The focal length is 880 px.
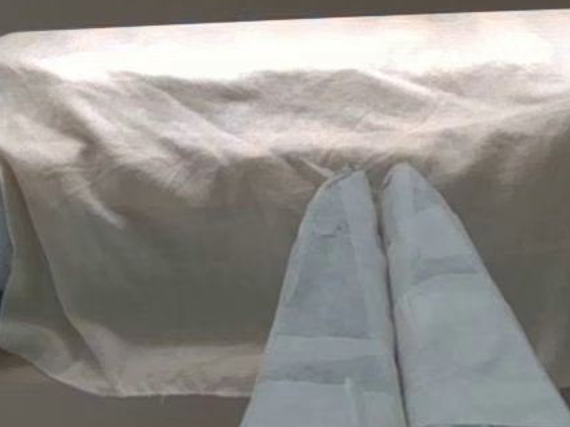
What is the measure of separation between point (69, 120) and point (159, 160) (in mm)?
103

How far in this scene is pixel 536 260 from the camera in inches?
34.18

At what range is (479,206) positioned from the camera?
852 millimetres

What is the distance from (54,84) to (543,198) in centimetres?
50.3

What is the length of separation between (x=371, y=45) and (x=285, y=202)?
0.643 feet

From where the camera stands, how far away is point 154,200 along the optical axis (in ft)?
2.86

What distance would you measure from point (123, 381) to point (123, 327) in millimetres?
56

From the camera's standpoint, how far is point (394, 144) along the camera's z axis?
0.86 meters

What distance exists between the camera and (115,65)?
3.004 ft

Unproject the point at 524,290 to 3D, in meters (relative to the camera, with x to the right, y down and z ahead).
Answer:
(0.241, 0.078, 0.874)

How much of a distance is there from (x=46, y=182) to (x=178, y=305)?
0.18 metres

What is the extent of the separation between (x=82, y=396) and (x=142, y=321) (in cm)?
10.1

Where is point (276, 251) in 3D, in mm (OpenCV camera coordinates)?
(-7, 38, 876)

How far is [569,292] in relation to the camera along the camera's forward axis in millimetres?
869

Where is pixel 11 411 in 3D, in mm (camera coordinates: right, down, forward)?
(-288, 210, 924)

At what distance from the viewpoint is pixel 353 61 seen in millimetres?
906

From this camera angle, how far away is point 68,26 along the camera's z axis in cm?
62.3

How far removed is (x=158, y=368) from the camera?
0.90 metres
